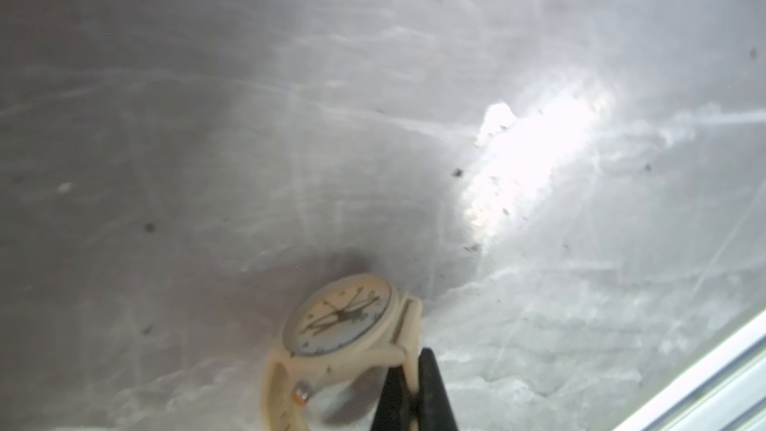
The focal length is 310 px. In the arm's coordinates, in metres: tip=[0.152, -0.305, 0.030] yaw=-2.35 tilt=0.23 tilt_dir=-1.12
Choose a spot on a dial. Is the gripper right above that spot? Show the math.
Dial: at (339, 319)
Going straight down, the gripper lands at: (412, 328)
Error right in the image ≈ -0.023 m
Error up in the image ≈ 0.014 m
Image right, in the arm's axes = (cos(yaw), sin(yaw)) = (cos(-2.35), sin(-2.35)) = (-0.703, -0.711)
Image up, in the arm's axes = (-sin(yaw), cos(yaw)) = (0.711, -0.703)
Move = error right × image right + error up × image up = -0.023 × (-0.703, -0.711) + 0.014 × (0.711, -0.703) = (0.026, 0.007) m
Target = tip + move = (0.152, -0.305) + (0.026, 0.007) = (0.178, -0.298) m
Length of the move = √(0.026² + 0.007²) = 0.027 m
Lined up (within 0.02 m)? 0.027 ≥ 0.02, so no
